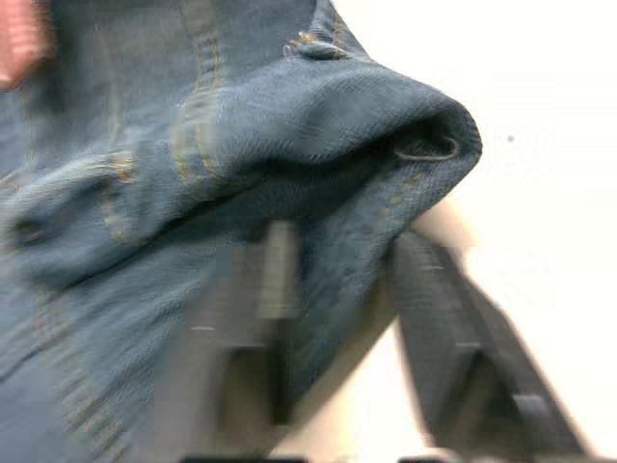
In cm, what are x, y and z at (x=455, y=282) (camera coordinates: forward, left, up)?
(7.2, -2.8, -1.0)

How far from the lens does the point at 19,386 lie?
0.353 ft

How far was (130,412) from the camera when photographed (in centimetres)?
9.3

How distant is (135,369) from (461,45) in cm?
14.3

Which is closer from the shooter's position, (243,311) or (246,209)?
(243,311)

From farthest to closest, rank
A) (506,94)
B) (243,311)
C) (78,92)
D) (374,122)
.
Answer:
(78,92)
(506,94)
(374,122)
(243,311)

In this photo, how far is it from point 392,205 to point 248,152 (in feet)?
0.120

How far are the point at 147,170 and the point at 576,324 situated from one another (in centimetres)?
11.3

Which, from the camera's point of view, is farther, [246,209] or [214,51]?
[214,51]

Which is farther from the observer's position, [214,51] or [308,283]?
[214,51]

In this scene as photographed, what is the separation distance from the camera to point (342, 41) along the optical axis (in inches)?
4.92

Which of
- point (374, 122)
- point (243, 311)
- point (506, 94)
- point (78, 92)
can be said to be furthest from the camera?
point (78, 92)

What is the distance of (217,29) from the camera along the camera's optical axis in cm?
14.2

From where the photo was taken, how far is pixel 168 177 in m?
0.099

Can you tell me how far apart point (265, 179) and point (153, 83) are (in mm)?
80

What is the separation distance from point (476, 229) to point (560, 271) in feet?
0.070

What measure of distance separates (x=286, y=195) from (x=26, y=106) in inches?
5.20

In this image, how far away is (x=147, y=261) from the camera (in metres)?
0.107

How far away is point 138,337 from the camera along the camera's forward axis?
0.100 m

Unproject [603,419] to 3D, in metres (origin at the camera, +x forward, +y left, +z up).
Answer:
(0.078, -0.062, -0.039)

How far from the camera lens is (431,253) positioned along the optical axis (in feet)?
0.259

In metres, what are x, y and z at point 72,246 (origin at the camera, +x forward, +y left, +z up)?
(0.109, 0.068, -0.005)

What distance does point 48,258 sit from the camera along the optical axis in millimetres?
111
